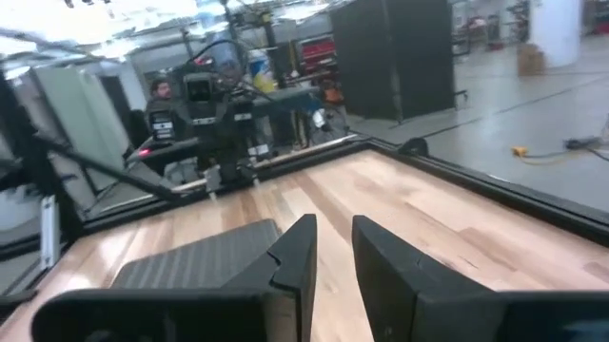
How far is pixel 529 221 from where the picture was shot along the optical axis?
392mm

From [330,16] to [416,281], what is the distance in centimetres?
479.6

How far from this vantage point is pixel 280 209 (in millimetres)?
595

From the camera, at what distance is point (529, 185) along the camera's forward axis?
6.978 ft

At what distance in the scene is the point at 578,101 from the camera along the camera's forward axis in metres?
3.390

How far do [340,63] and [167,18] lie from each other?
2352 mm

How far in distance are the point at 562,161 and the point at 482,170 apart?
22.06 inches

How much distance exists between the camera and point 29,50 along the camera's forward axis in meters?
3.526

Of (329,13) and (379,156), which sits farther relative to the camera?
(329,13)

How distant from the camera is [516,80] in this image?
4.367 meters

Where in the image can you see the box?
[190,256]

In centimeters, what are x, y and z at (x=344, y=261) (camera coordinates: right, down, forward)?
(5.2, 11.5, 39.9)

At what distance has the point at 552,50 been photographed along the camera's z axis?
151.22 inches

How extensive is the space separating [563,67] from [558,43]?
389 millimetres

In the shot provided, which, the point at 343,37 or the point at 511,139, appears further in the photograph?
the point at 343,37

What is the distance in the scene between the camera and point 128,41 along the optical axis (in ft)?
12.866

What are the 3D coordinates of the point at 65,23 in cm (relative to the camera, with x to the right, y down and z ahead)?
(-289.4, -180.6, 370.7)

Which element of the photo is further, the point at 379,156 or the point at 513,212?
the point at 379,156
